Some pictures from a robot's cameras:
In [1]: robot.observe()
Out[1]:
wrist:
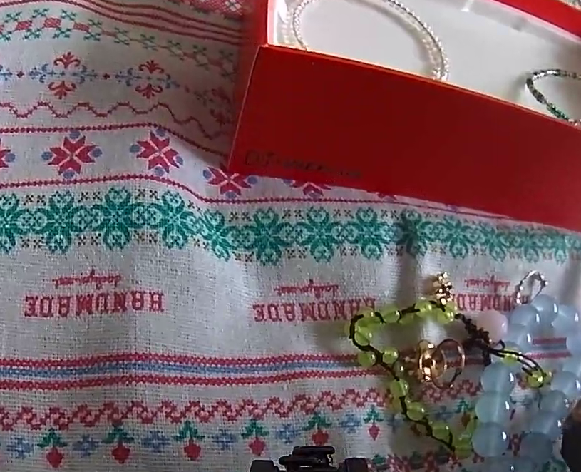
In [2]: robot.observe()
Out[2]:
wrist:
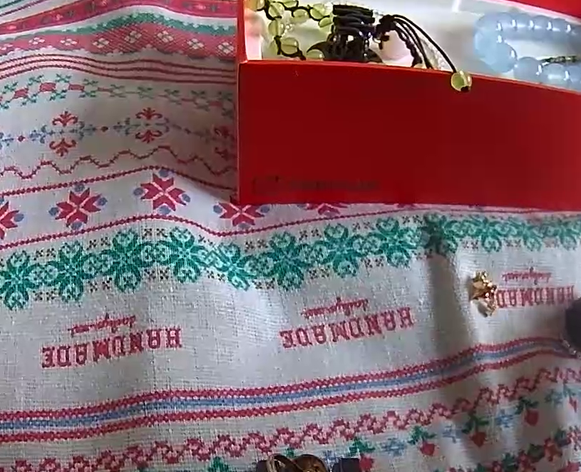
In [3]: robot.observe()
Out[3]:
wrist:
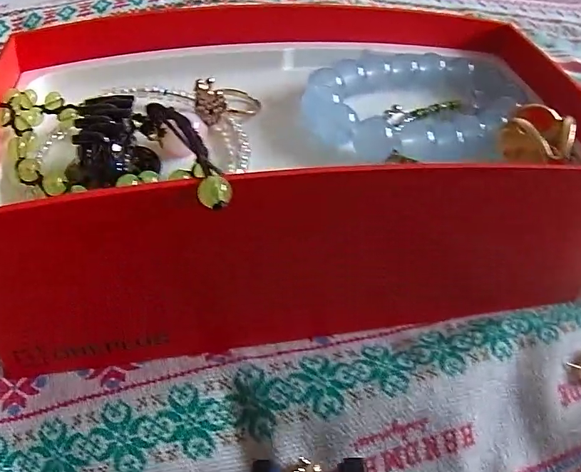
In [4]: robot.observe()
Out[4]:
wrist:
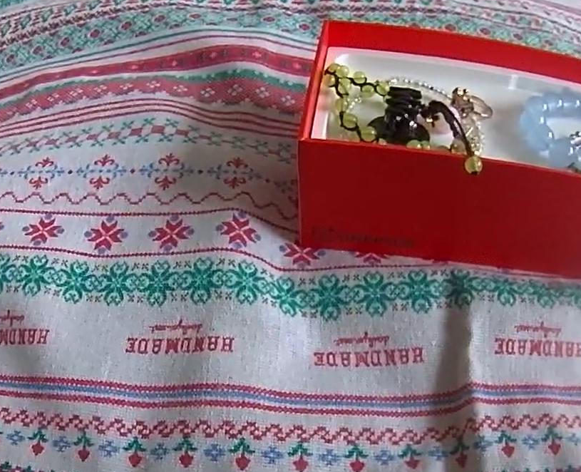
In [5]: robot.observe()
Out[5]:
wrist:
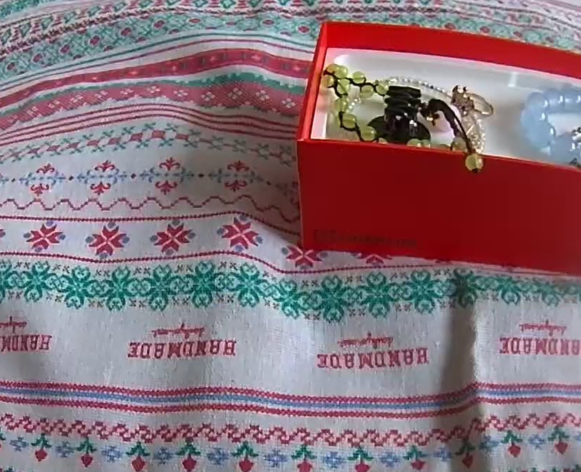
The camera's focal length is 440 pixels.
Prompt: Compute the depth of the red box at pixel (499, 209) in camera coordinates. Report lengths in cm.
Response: 19 centimetres

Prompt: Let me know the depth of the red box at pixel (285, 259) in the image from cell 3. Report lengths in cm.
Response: 12 centimetres

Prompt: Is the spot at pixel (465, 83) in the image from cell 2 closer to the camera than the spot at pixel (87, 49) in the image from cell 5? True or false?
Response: True

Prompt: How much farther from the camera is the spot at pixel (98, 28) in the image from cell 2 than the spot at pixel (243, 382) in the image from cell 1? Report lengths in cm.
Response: 8 centimetres

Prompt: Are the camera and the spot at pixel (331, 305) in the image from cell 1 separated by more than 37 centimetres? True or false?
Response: False

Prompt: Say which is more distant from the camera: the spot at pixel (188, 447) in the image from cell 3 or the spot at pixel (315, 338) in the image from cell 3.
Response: The spot at pixel (315, 338) in the image from cell 3

